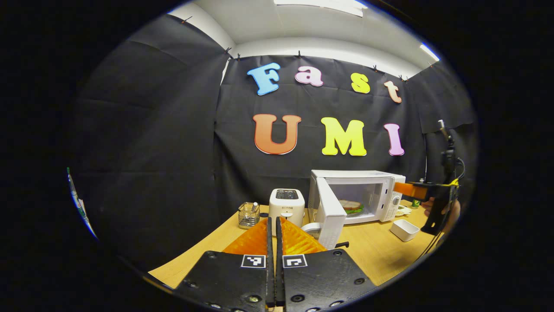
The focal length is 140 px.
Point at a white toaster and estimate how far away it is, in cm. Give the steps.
Location: (287, 205)
Opposite edges: (268, 212), (304, 212)
Apparent size = 304 - 268 = 36 px
Physical size ≈ 11.8 cm
Distance = focal length * physical size / apparent size = 140 * 11.8 / 36 = 45.9 cm
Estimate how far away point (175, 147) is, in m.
0.585
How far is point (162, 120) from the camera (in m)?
0.502
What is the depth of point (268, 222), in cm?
12.9
